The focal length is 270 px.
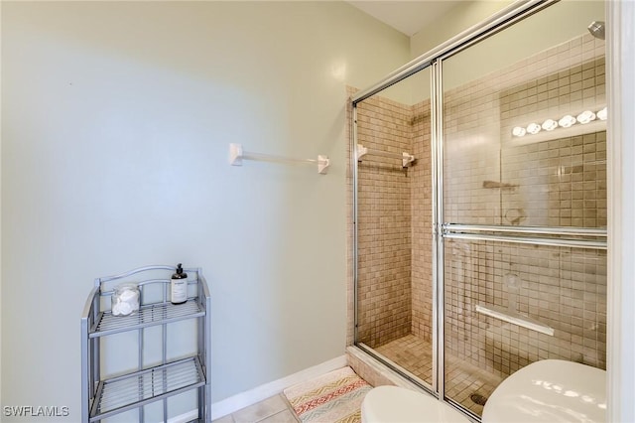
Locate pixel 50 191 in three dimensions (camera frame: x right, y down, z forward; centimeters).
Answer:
(-105, -8, 106)

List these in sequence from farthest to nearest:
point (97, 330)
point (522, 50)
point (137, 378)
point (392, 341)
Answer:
point (392, 341) → point (522, 50) → point (137, 378) → point (97, 330)

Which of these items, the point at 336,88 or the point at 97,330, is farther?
the point at 336,88

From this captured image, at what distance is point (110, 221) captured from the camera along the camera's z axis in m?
1.16

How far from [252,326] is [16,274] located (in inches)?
39.1

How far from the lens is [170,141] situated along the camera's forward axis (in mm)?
1270

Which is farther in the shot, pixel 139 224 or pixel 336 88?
pixel 336 88

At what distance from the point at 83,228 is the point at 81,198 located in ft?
0.42

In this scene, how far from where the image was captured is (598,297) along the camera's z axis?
123 cm

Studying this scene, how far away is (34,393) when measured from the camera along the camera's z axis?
105cm

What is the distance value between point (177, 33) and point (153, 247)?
3.37 ft

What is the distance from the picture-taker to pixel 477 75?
5.31 ft

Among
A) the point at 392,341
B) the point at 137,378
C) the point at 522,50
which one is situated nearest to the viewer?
the point at 137,378

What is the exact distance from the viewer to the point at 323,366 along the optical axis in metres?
1.74

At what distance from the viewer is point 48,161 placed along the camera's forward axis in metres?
1.06

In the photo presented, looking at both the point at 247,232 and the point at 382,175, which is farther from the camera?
the point at 382,175

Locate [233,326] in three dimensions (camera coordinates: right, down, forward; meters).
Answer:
(-0.44, 0.61, 1.43)

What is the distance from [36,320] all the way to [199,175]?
2.77 feet

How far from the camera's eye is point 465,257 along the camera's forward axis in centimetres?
158

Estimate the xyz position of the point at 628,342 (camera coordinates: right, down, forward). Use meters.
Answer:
(0.46, 0.19, 0.40)

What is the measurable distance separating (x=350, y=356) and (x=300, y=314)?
51cm

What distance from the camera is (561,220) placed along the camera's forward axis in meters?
1.33

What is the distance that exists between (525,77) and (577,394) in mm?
1521
